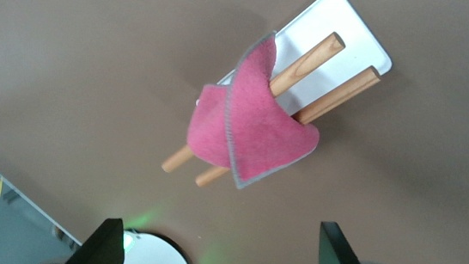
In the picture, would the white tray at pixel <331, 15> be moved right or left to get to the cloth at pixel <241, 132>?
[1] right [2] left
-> [2] left
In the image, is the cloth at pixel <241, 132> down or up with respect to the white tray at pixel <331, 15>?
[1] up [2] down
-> [2] down
